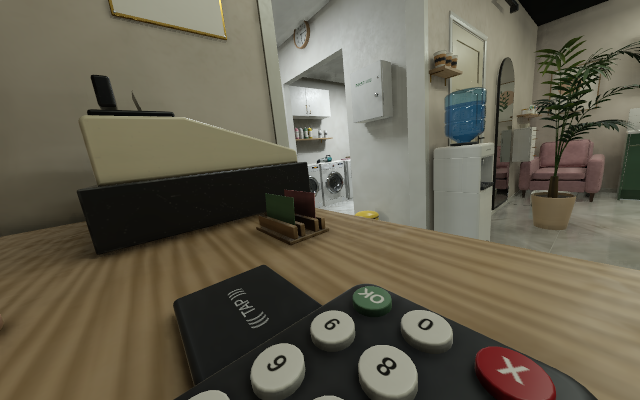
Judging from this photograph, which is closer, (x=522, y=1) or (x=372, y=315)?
(x=372, y=315)

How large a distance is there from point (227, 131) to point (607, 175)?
5.526 metres

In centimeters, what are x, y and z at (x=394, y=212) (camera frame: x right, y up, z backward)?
(75.7, -12.7, -229.8)

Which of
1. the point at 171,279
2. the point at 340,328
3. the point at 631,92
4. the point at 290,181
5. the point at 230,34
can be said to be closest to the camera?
the point at 340,328

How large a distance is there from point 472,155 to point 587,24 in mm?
4058

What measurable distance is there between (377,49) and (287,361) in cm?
252.6

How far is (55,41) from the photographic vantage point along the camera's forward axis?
22.65 inches

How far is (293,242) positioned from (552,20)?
573.4 centimetres

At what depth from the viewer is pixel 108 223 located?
32.8 centimetres

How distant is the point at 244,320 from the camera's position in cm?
14.5

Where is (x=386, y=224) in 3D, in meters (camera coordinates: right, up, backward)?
(0.100, -0.037, -0.341)

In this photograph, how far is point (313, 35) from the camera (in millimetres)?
2678

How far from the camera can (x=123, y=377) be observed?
0.129m

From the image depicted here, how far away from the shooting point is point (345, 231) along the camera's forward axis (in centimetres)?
33.0

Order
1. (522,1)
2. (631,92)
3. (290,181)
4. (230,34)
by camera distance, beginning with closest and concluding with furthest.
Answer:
1. (290,181)
2. (230,34)
3. (522,1)
4. (631,92)

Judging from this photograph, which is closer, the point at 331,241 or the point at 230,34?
the point at 331,241

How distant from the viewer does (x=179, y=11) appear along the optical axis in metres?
0.722

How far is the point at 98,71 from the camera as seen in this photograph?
2.059ft

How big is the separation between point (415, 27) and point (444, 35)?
0.357 m

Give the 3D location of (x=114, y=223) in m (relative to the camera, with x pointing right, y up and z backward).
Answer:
(-0.302, -0.035, -0.332)

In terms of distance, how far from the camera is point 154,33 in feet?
2.281

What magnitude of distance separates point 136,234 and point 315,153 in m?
4.743

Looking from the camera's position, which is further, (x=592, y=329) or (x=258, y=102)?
(x=258, y=102)
